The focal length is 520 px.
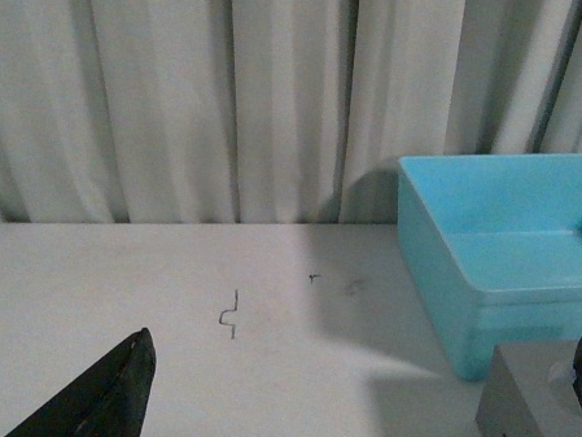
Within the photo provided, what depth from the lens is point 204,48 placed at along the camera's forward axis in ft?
1.728

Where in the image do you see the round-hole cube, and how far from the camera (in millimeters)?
[528,435], 302 millimeters

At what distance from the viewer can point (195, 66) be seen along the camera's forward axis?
534 mm

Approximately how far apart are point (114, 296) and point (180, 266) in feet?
0.249

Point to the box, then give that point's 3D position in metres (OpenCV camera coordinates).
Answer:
[515, 305], at (0.162, 0.063, 0.367)

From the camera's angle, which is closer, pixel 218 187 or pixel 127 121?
pixel 127 121

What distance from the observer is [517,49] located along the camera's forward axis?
1.750ft

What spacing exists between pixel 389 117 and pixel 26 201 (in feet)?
1.415

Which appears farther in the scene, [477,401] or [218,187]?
[218,187]

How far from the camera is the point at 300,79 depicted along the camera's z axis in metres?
0.537

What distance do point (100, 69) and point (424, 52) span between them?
33.4 cm

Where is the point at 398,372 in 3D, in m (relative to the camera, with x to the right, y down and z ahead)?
(0.091, 0.130, 0.432)

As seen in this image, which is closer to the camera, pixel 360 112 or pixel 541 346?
pixel 541 346

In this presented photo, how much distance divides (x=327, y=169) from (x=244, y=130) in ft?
0.342

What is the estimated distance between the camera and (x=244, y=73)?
0.531 m

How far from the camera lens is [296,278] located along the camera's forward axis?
1.788ft

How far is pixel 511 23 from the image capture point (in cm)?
52.6

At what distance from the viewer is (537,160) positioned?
0.574 m

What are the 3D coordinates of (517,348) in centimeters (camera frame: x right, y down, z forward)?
(15.4, 8.8, 34.4)
